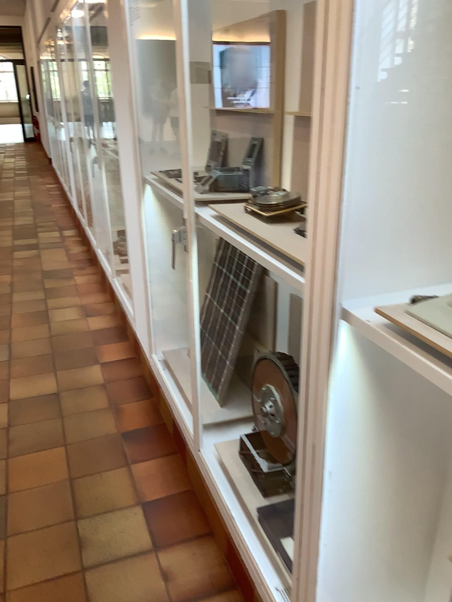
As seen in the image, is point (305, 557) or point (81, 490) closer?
point (305, 557)

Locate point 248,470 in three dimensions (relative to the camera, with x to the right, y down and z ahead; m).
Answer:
(0.08, 0.63, 1.99)

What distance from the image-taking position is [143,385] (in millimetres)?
2963

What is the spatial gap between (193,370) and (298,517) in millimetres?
1396

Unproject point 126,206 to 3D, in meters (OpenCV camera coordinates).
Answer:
(-0.55, -0.52, 2.92)

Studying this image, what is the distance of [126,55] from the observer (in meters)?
2.54

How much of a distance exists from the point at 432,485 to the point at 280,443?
2.05ft

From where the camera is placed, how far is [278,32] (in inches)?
69.5

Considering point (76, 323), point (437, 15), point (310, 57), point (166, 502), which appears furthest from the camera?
point (76, 323)

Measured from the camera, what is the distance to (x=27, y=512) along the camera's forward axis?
6.84 ft

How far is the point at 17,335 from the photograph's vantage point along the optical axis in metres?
3.56

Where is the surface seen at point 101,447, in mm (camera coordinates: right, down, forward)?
(-573, 678, 2459)

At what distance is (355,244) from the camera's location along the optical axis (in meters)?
0.99

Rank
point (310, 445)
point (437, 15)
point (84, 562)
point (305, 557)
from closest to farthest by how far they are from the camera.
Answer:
point (437, 15) < point (310, 445) < point (305, 557) < point (84, 562)

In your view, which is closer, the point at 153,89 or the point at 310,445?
the point at 310,445

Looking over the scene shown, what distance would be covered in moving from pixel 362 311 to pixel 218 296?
5.04ft

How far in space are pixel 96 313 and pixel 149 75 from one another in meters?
1.88

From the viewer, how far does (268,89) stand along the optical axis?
1.86 metres

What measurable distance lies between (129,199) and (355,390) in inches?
81.9

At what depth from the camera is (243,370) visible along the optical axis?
2554mm

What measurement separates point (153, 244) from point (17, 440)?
3.77 feet

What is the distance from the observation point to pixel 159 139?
2.62 metres
